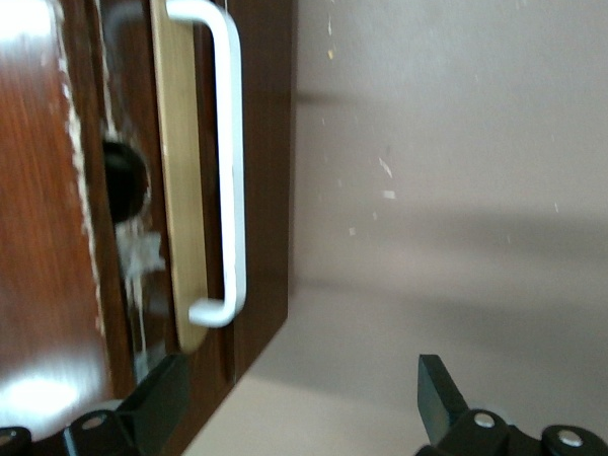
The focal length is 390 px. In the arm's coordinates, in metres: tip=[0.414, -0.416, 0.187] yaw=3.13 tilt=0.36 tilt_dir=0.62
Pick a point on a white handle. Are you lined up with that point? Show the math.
White handle: pixel (213, 313)
Where the gripper would land: (379, 225)
Error right in the image ≈ -0.065 m
Error up in the image ≈ -0.005 m
Image right, in the arm's axes = (cos(yaw), sin(yaw)) = (cos(3.13), sin(3.13)) = (-1.000, 0.012)
Image up, in the arm's axes = (-sin(yaw), cos(yaw)) = (-0.012, -1.000)
Move = error right · image right + error up · image up = -0.065 · (-1.000, 0.012) + (-0.005) · (-0.012, -1.000) = (0.065, 0.004) m
Target = tip + move = (0.414, -0.416) + (0.065, 0.004) = (0.479, -0.412) m
Distance to move = √(0.065² + 0.004²) = 0.065 m
Lined up (within 0.02 m)? 0.065 ≥ 0.02, so no
